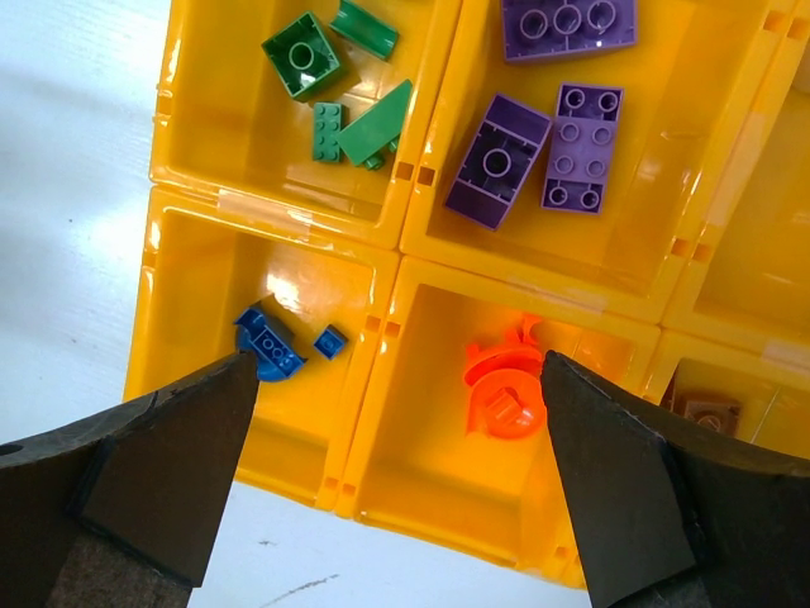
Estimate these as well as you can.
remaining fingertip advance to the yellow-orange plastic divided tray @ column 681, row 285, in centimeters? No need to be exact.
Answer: 6 cm
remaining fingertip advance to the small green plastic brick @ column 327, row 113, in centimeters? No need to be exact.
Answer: 17 cm
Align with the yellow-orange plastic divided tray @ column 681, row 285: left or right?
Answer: right
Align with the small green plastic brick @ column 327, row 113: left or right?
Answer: left
